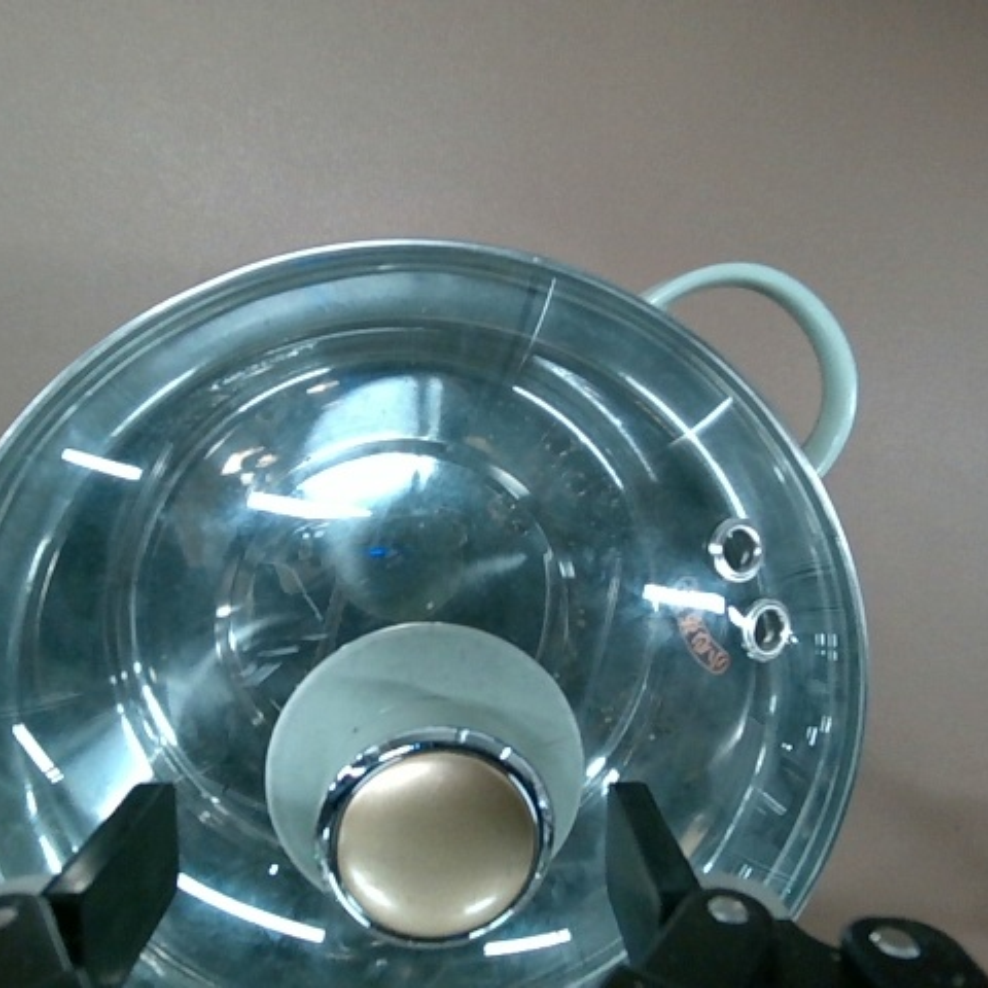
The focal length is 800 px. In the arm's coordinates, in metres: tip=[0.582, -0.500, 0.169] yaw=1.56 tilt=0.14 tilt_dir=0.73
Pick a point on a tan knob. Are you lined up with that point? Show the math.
Tan knob: pixel (439, 834)
Going straight down, the gripper lands at: (392, 804)
Offset right in the picture ≈ 0.007 m
Offset up in the picture ≈ 0.007 m (as if seen from straight overhead; perspective puts the point's pixel below the landing spot)
Picture right, in the arm's axes = (cos(yaw), sin(yaw)) = (cos(1.56), sin(1.56)) = (0.011, 1.000)
Picture up, in the arm's axes = (-sin(yaw), cos(yaw)) = (-1.000, 0.011)
Move = offset right × picture right + offset up × picture up = 0.007 × (0.011, 1.000) + 0.007 × (-1.000, 0.011) = (-0.007, 0.007) m
Goal = tip + move = (0.582, -0.500) + (-0.007, 0.007) = (0.575, -0.493) m
Length of the move = √((-0.007)² + 0.007²) = 0.010 m
Lined up (within 0.02 m)? 0.010 < 0.02, so yes
